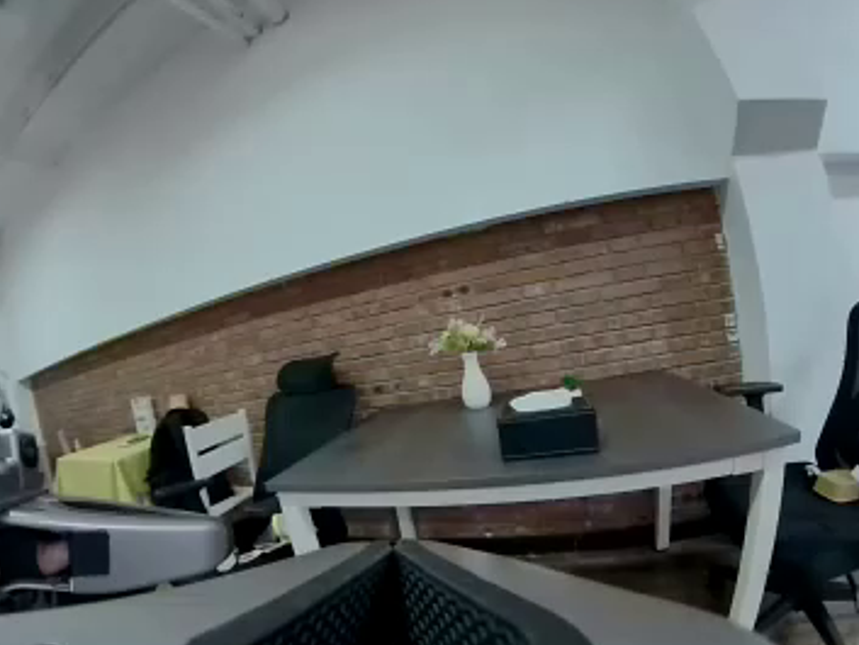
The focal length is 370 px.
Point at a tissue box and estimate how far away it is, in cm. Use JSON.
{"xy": [568, 429], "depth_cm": 70.6}
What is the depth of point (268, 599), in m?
0.071
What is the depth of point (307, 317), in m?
1.668
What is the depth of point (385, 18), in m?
1.249
